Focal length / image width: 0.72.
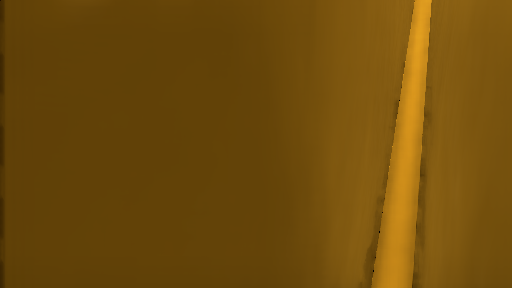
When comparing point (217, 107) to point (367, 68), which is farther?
point (367, 68)

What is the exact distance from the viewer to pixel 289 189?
0.678 feet

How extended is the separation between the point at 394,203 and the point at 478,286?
1039mm

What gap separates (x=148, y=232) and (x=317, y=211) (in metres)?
0.201

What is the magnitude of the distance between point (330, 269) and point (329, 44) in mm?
215

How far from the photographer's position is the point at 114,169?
0.268 ft

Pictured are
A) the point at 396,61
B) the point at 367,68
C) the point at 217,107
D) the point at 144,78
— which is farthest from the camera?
the point at 396,61

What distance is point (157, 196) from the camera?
0.318ft

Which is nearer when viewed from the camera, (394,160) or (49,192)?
(49,192)

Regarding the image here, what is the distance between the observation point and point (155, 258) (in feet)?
0.324

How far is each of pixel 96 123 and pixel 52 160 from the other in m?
0.012

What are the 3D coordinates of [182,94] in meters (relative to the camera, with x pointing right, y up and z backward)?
(-0.020, 0.014, -0.103)

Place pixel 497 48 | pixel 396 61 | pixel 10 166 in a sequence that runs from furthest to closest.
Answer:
pixel 396 61
pixel 497 48
pixel 10 166

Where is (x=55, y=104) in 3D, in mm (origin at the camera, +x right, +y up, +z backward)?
(-36, 7, -67)

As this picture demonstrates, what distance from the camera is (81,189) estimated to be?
0.243 ft

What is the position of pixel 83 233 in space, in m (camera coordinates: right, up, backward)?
(-0.035, -0.018, -0.075)

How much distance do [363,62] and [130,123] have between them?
0.395 meters

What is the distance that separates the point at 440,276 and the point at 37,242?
39.8cm

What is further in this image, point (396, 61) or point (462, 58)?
point (396, 61)

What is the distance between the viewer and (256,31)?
14.5 cm

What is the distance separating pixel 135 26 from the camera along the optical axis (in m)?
0.084

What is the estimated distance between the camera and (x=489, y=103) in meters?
0.219

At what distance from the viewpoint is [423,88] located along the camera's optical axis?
5.364 ft
